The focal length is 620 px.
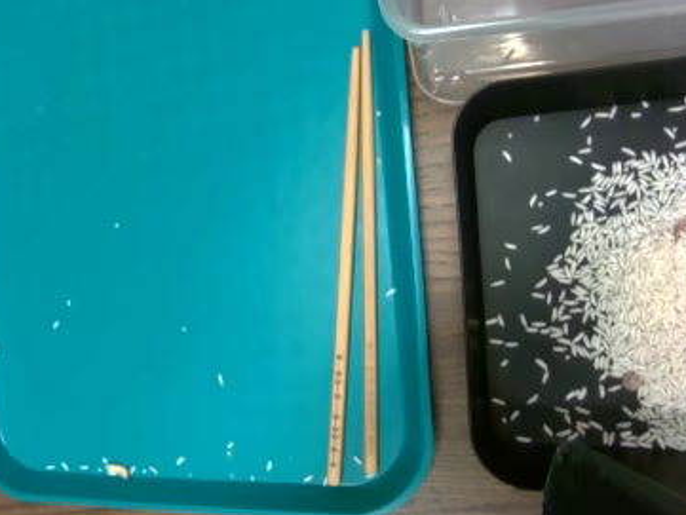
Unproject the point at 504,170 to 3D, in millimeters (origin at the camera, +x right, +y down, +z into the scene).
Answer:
(80, -45, 329)

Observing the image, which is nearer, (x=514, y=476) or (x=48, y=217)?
(x=514, y=476)

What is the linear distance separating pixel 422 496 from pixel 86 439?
0.683ft

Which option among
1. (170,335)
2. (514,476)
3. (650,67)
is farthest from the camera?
(170,335)

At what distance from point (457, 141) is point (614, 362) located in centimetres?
13.2

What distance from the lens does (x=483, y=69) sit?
29.2 cm

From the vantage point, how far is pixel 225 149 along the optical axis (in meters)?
0.35

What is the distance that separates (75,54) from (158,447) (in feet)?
0.83

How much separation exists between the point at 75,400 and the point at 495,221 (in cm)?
27.5

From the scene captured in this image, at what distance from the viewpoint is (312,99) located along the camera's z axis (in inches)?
13.60

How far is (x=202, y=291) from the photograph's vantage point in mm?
359

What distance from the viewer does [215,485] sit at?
35.7cm

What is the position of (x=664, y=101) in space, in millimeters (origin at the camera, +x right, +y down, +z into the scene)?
(149, -74, 315)

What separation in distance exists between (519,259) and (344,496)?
0.514 ft

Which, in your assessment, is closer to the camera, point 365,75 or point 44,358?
point 365,75

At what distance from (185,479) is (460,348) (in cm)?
17.9

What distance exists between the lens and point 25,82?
0.38m

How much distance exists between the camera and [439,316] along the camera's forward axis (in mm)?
338

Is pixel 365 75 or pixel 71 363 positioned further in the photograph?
pixel 71 363

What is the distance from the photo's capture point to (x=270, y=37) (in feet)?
1.15

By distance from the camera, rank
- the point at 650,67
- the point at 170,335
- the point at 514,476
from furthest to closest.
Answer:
the point at 170,335 > the point at 514,476 > the point at 650,67

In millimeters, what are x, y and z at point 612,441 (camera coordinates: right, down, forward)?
(129, 90, 323)

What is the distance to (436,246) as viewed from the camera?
0.34 m
